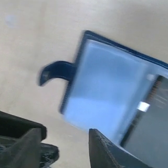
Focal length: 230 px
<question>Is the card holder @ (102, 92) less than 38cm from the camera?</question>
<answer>Yes</answer>
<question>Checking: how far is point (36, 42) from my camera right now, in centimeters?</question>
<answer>It's about 27.4cm away.</answer>
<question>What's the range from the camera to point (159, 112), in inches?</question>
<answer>Roughly 8.6in from the viewpoint.</answer>
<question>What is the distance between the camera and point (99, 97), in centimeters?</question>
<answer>Looks like 23.6cm.</answer>
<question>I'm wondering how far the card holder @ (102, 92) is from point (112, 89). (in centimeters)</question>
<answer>~1.1cm</answer>
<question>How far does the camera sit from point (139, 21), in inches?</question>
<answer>8.4in or so.</answer>
